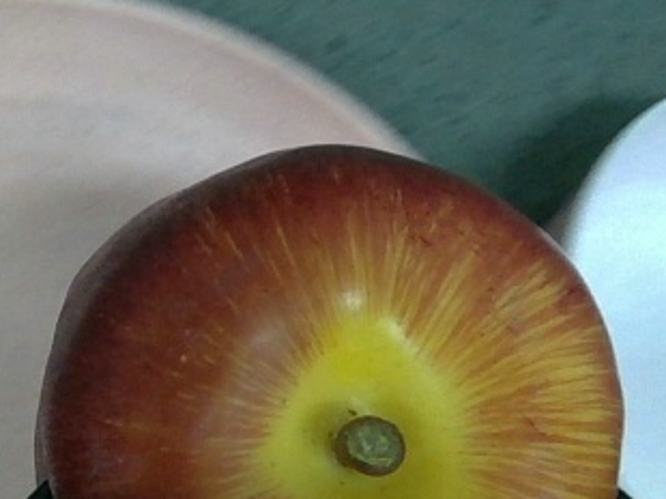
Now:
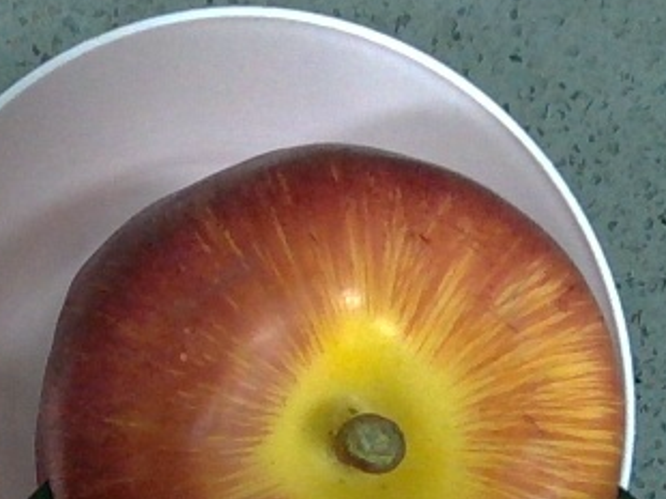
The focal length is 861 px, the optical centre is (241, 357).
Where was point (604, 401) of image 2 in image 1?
moved
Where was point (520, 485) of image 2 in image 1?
moved
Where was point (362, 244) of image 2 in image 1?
moved
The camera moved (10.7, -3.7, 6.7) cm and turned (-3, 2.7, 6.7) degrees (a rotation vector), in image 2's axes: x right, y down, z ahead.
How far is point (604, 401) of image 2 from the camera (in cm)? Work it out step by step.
Same point in image 1: it moved, so can't triangulate
Estimated depth ≈ 9.3 cm
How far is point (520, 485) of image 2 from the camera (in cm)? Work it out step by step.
Same point in image 1: it moved, so can't triangulate
Estimated depth ≈ 8.9 cm
